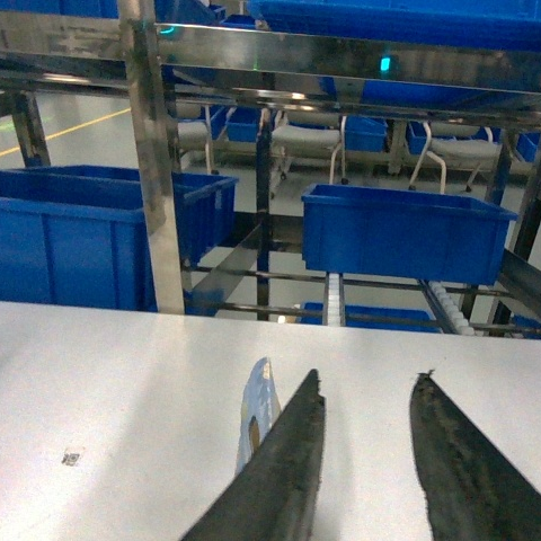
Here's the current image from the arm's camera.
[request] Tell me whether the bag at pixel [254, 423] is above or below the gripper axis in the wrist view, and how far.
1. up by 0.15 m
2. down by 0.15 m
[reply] 2
